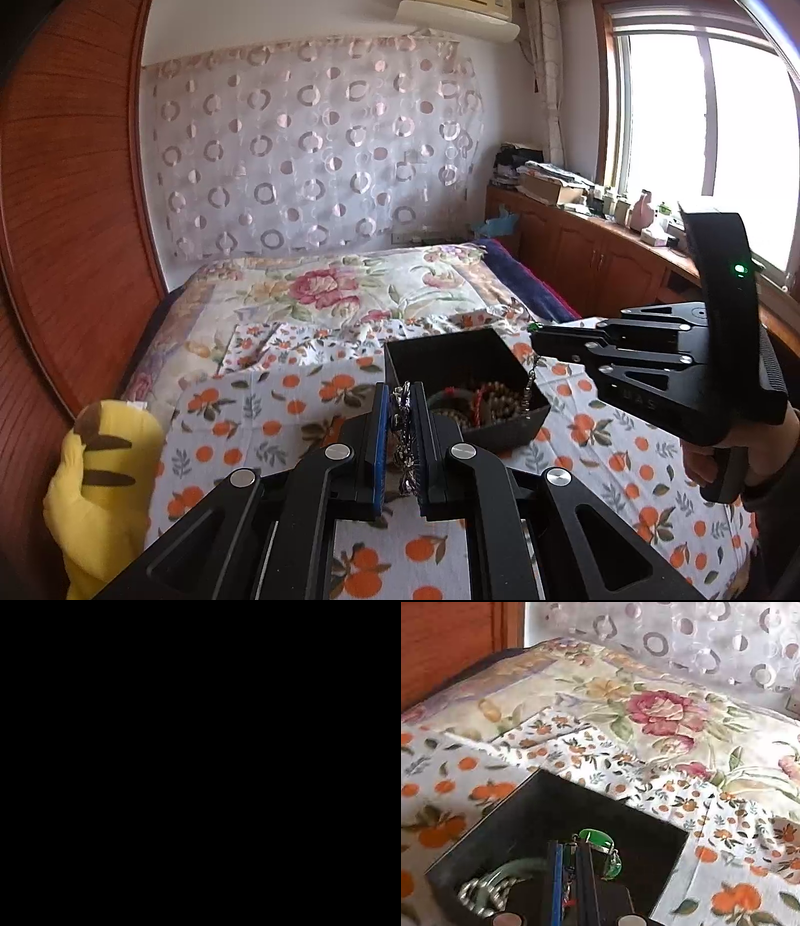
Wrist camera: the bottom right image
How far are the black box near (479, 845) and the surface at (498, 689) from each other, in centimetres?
Looks like 81.1 centimetres.
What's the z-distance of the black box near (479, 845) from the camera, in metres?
0.227 metres.
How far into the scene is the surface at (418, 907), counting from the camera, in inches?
Roughly 8.6 inches from the viewpoint.
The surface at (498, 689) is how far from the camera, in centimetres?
96.4 centimetres from the camera.
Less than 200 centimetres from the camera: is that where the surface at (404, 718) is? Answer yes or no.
Yes.
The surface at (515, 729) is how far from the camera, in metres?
0.890 metres.
